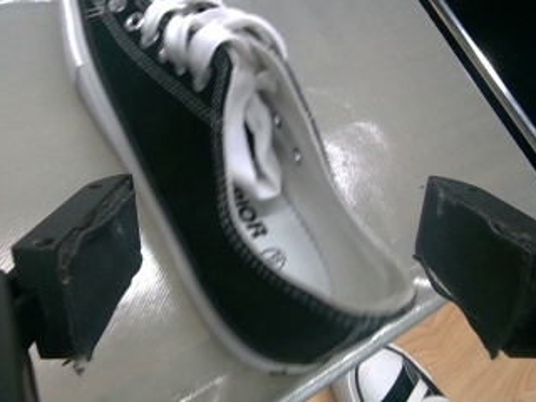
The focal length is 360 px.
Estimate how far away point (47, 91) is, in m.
0.19
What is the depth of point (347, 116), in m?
0.25
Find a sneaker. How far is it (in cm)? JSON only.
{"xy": [297, 282], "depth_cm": 11.2}
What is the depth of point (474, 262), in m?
0.08
